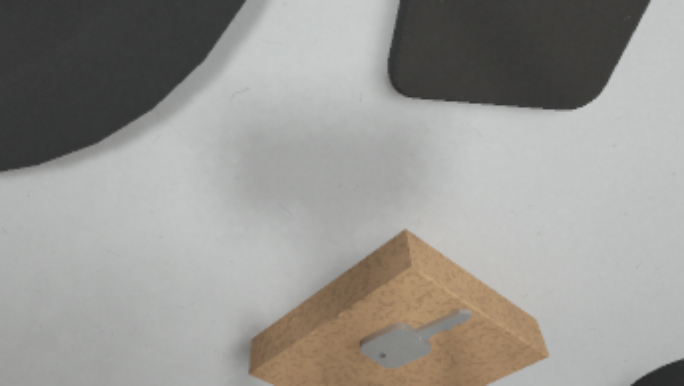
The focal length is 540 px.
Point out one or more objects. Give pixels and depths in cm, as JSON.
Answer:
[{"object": "key", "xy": [408, 339], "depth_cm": 23.6}, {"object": "box", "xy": [378, 301], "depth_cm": 22.3}]

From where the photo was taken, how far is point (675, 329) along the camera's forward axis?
0.926ft

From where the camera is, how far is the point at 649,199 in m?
0.222

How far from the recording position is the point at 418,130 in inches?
7.69

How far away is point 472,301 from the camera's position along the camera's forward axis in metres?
0.230

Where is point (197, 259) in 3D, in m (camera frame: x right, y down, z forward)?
(-0.064, 0.030, 0.235)

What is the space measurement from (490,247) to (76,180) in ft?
0.563

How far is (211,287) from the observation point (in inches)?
9.76

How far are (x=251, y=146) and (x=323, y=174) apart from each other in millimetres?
29

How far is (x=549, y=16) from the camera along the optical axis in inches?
6.38

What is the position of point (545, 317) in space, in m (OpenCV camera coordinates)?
(0.101, 0.063, 0.272)

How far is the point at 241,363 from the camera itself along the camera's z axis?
291mm

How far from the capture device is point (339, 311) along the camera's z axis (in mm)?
230
